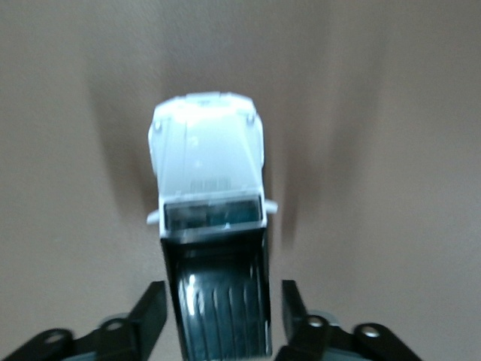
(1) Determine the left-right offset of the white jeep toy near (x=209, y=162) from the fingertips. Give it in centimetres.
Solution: left 0.4
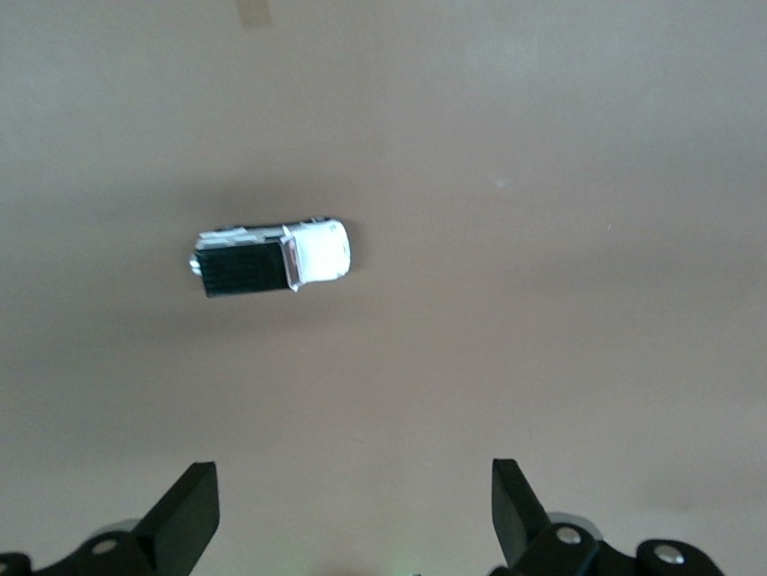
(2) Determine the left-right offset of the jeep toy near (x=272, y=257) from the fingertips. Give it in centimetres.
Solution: left 8.5
